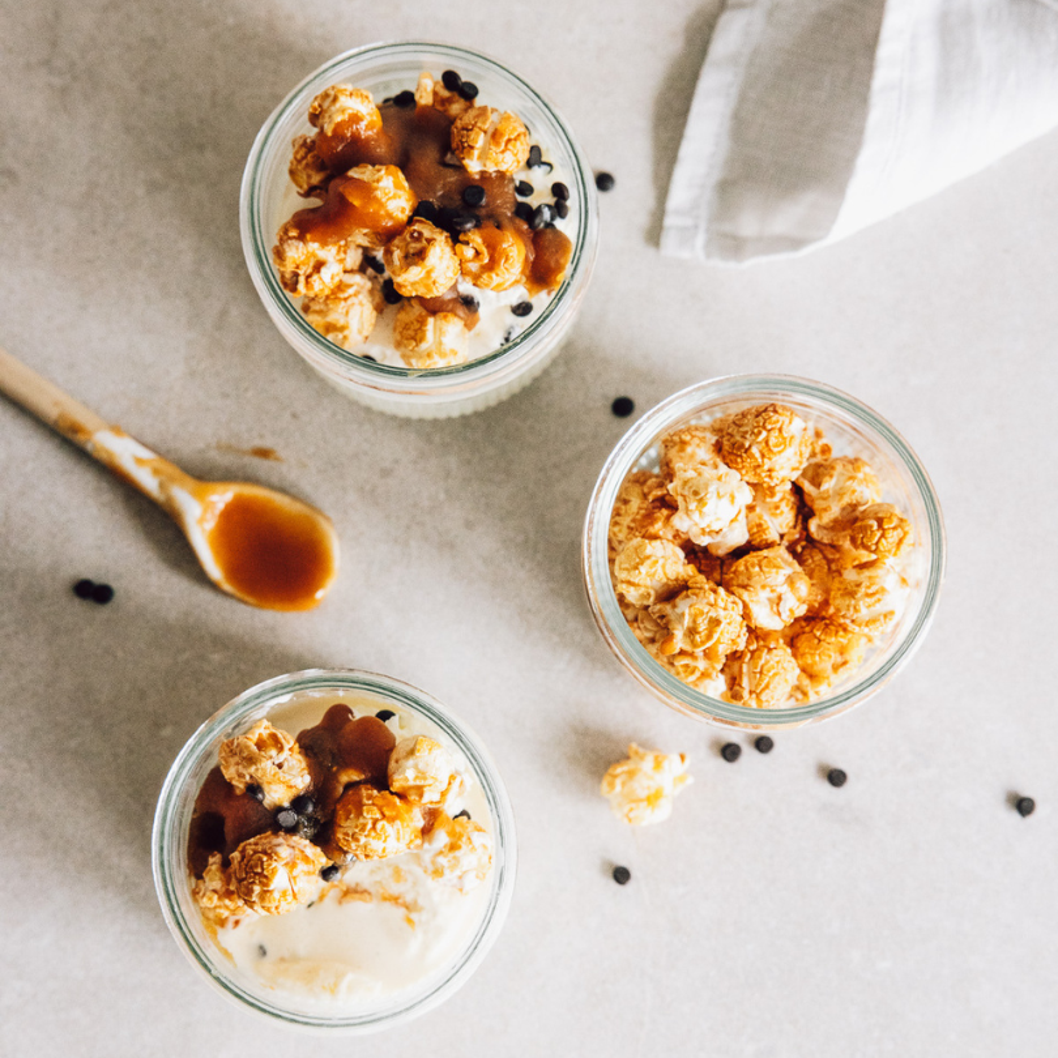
From the image, the width of the jar rim near [269, 700] is estimated at 90 mm.
The real-world width of the jar with caramel popcorn near [418, 226] is close to 85 mm.
To grasp the glass jar near [284, 203], the gripper must open about 89 mm.
Width-wise, the popcorn piece near [277, 871] comes in at 21 mm.
Seen from the camera, the popcorn piece near [277, 871] lies at a depth of 266 mm.
